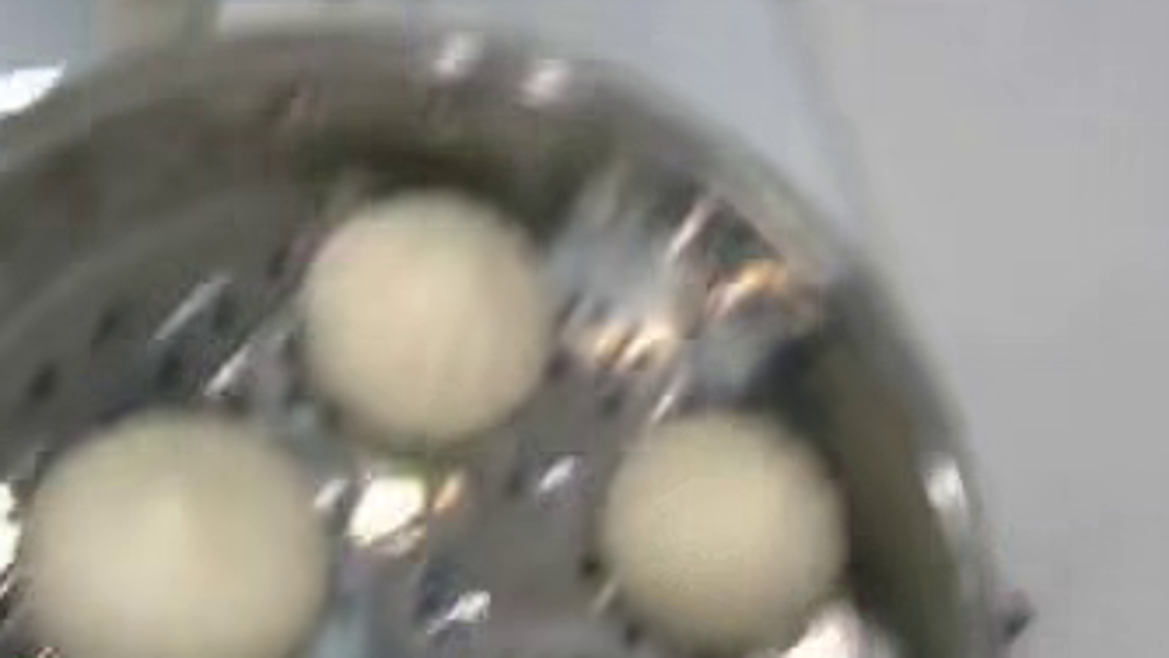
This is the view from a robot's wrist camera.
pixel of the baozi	(432, 316)
